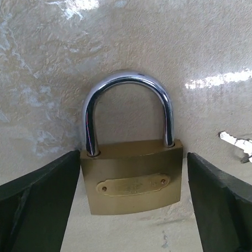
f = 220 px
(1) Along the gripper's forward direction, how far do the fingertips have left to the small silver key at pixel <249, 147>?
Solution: That'd be 0.9 cm.
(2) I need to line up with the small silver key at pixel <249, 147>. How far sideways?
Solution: It's 8.4 cm right.
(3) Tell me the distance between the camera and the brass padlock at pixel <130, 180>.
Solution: Roughly 13.9 cm from the viewpoint.
